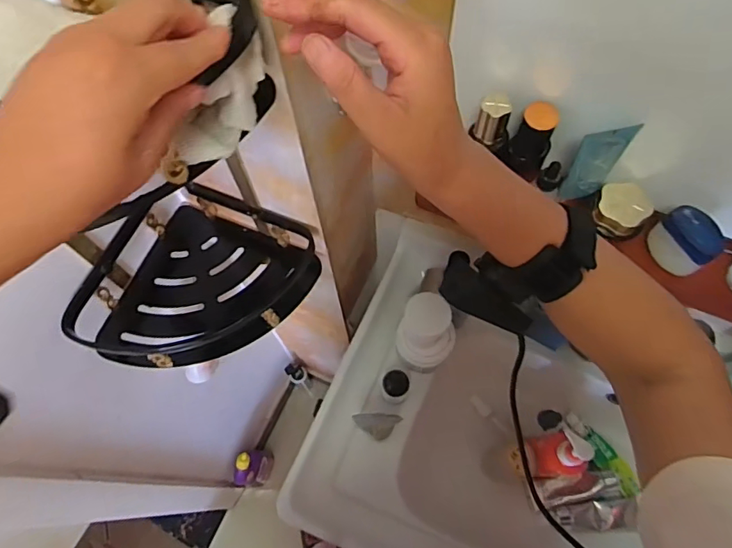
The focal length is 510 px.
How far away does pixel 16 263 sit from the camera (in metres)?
0.22

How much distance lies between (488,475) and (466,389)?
0.14m

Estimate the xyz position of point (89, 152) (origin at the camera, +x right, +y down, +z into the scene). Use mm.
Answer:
(-118, -52, 216)

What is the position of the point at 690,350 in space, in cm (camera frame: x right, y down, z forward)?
(20.5, 4.8, 31.9)

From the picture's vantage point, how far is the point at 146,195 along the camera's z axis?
12.67 inches

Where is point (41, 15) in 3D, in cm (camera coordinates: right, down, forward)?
(-19.4, -15.5, 30.3)

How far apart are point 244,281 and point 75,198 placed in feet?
1.36

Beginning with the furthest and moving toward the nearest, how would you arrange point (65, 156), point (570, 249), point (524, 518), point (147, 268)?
point (524, 518)
point (147, 268)
point (570, 249)
point (65, 156)

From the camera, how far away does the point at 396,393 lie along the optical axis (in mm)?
697

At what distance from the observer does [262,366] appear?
1249 millimetres

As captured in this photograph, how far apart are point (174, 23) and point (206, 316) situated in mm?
425

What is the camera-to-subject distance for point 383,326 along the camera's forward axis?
769 millimetres

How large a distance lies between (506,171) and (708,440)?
20.7 cm

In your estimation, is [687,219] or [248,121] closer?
[248,121]

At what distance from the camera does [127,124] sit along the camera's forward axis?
22.2 cm

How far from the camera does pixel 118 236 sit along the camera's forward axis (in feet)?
1.90

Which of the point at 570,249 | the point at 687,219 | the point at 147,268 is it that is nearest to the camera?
the point at 570,249

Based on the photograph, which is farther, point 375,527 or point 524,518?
point 524,518

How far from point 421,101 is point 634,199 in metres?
0.34

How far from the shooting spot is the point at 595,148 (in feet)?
1.52

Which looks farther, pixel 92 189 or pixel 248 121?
pixel 248 121

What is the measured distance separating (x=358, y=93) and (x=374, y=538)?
1.970ft

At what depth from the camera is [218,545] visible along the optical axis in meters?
1.35
